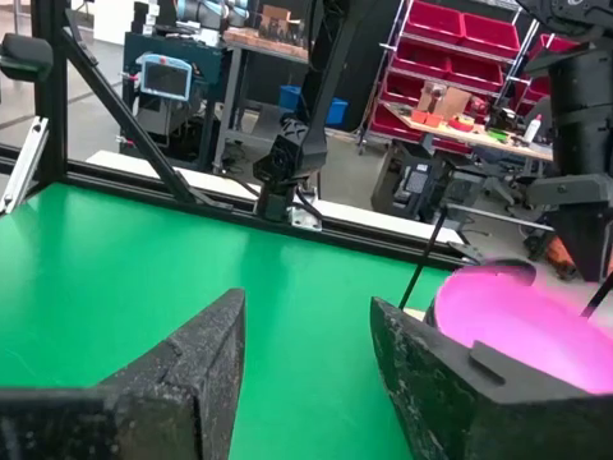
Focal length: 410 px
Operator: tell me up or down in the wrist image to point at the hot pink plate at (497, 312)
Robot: Move down in the image.
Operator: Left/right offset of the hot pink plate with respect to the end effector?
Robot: I'd say 23.2 cm to the right.
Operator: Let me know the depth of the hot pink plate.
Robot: Estimated at 42.4 cm.
